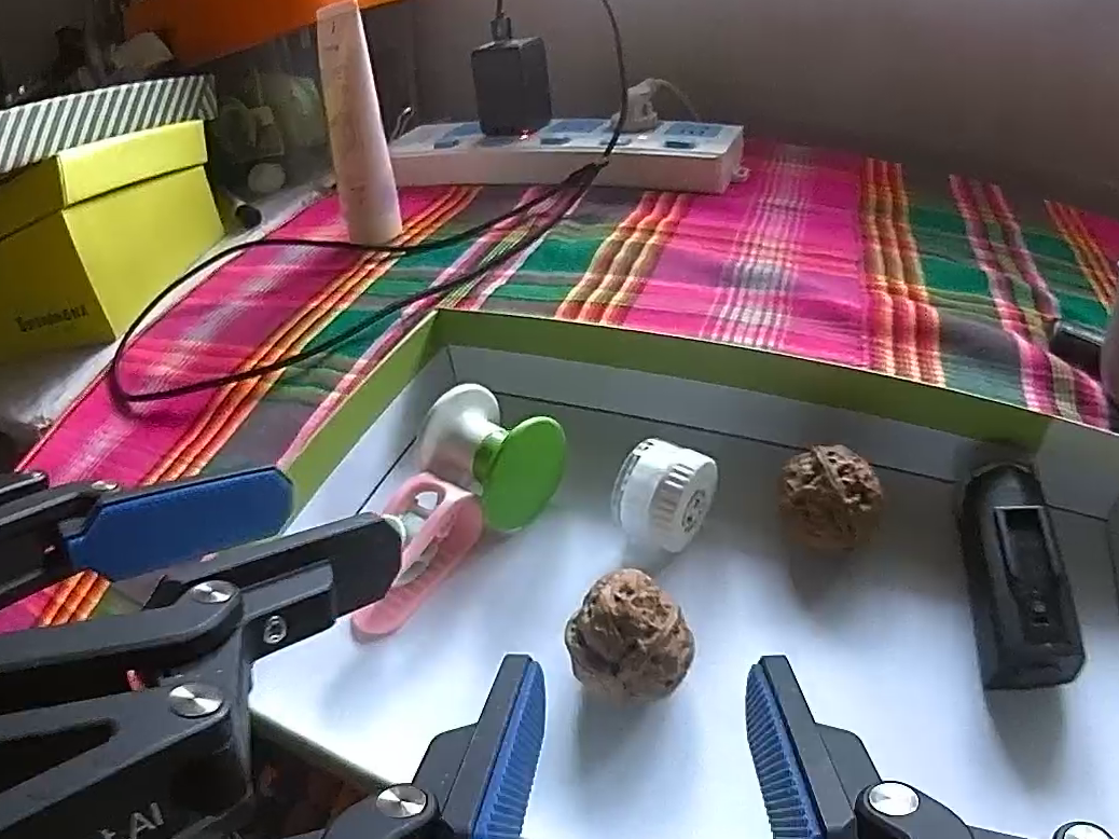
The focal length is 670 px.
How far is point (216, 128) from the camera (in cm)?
42.3
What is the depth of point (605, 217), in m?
0.341
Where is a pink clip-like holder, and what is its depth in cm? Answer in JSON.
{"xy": [418, 562], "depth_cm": 17.5}
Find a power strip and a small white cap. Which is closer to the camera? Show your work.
Power strip: pixel (569, 152), depth ≈ 36.6 cm
Small white cap: pixel (663, 492), depth ≈ 16.6 cm
Comparison: 16.6 < 36.6
Closer to the camera: small white cap
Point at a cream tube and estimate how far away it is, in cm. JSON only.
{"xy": [359, 120], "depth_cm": 28.8}
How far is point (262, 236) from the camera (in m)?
0.384
